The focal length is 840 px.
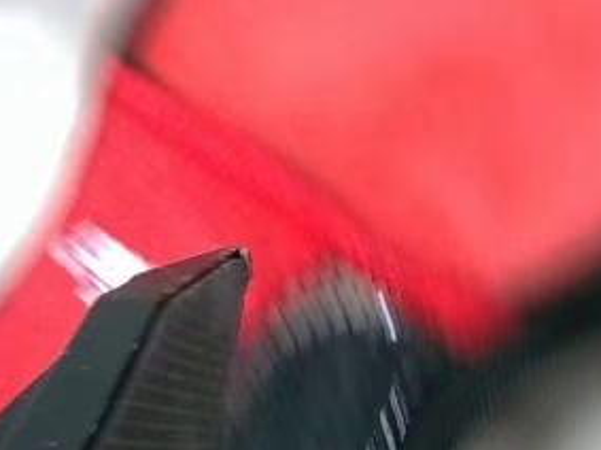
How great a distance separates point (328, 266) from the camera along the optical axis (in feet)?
0.567

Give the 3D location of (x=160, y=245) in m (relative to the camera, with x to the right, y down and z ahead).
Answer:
(-0.031, 0.004, 0.197)

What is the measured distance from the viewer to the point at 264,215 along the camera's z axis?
0.613 ft

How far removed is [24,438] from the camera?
2.63 inches

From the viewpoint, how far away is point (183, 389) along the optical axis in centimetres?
8.3

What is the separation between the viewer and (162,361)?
7.8 centimetres

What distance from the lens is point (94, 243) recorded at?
0.679 ft

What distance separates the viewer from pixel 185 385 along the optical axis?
84 millimetres

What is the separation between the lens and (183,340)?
84 millimetres

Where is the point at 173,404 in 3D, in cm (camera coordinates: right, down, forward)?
(-1.1, 1.6, 8.0)

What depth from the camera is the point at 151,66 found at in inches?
8.81
